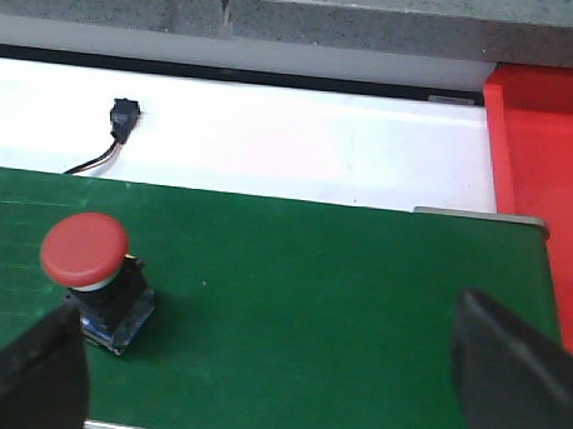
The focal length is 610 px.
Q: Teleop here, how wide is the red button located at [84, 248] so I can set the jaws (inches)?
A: 1.4 in
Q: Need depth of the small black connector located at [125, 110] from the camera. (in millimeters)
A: 508 mm
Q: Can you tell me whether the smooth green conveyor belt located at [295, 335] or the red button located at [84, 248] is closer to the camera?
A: the red button
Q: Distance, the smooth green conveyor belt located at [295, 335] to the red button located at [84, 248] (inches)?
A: 4.8 in
